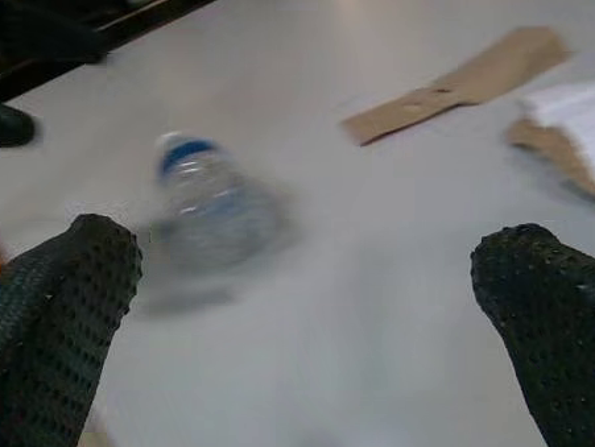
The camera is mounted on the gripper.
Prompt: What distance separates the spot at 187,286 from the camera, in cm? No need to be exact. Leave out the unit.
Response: 30

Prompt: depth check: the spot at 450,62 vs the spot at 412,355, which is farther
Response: spot at 450,62

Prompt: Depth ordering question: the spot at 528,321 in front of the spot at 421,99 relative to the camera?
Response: yes

